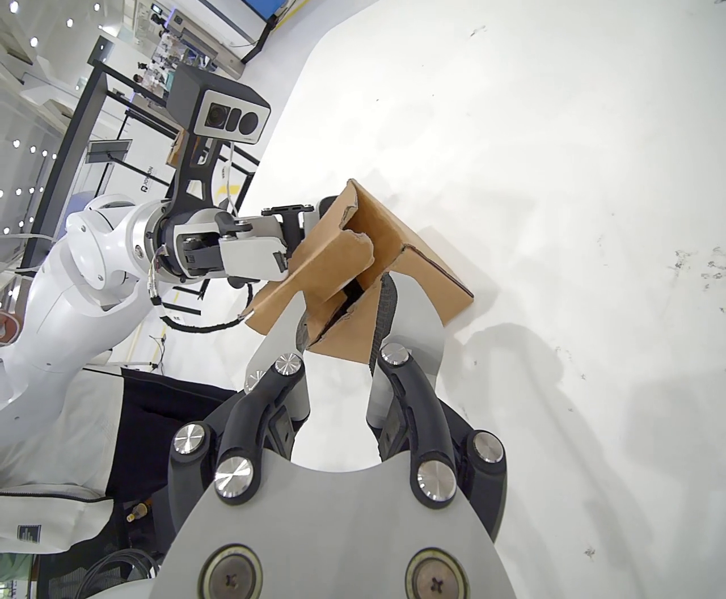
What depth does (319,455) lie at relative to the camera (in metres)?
0.239

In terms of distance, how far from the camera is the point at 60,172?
0.967 metres

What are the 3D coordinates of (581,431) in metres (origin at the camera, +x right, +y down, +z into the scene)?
(0.115, 0.064, 0.125)

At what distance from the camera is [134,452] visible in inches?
24.26

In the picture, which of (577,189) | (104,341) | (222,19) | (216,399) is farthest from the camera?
(222,19)

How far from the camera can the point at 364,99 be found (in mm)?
327

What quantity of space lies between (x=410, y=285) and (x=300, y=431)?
0.214 metres

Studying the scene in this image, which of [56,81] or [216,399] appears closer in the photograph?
[216,399]

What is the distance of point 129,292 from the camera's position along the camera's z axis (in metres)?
0.271

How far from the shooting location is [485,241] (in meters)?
0.182

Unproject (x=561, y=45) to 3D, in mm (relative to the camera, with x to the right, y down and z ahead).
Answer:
(155, -181, 171)

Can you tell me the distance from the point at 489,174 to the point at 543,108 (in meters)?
0.055

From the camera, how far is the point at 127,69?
351.6 centimetres

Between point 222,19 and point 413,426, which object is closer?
point 413,426

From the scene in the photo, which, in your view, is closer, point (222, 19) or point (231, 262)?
point (231, 262)

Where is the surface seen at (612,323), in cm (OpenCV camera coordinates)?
(13.2, 1.1, 12.6)

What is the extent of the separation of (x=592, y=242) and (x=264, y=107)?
23.1cm

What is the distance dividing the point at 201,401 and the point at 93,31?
5.434 metres

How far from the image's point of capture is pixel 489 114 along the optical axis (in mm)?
201

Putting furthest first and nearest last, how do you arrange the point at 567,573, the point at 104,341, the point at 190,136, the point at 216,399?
the point at 216,399
the point at 104,341
the point at 190,136
the point at 567,573

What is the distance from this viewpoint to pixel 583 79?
0.515 ft

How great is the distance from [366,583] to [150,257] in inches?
9.71

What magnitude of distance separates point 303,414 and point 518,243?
0.525ft
